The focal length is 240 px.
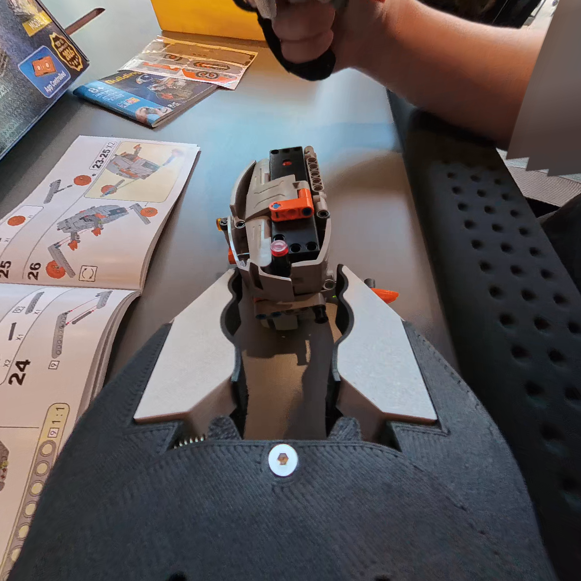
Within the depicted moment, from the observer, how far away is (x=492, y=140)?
10.56 inches

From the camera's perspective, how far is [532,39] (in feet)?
0.71

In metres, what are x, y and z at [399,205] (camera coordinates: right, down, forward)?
(0.108, -0.084, 0.242)

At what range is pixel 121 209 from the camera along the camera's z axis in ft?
0.68

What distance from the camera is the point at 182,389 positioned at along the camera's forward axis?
2.69 inches

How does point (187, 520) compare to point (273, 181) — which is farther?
point (273, 181)

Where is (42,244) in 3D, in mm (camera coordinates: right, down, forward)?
(-185, -34, 181)

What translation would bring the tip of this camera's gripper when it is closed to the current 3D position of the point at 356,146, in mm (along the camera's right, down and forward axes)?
(79, -156, 135)

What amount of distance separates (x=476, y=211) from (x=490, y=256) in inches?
1.92

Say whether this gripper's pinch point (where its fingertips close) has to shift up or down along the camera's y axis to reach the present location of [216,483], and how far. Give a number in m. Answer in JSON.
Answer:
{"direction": "down", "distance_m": 0.052}

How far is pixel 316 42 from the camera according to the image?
0.633 feet

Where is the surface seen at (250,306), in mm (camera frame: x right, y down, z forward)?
(-29, 12, 178)

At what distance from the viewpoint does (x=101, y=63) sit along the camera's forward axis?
345mm

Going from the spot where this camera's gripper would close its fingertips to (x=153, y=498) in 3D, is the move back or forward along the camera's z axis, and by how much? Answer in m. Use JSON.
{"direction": "back", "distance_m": 0.108}

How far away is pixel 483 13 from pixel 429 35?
3.043ft

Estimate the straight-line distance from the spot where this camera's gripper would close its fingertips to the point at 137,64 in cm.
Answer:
42.5

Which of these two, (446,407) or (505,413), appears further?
(505,413)

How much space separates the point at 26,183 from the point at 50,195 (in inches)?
1.38

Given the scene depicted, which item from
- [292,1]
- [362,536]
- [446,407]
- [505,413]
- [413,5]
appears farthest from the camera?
[413,5]

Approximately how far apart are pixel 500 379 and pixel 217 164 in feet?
0.96

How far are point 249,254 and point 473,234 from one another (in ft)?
0.61

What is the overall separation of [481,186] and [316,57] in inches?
7.37

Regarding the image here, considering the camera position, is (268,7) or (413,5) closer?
(268,7)

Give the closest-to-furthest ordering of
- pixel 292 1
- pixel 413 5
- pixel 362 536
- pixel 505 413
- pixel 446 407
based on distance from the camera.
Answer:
pixel 362 536 → pixel 446 407 → pixel 505 413 → pixel 292 1 → pixel 413 5

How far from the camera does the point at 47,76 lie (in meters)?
0.25

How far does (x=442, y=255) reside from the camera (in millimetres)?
198

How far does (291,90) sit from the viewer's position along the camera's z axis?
0.34m
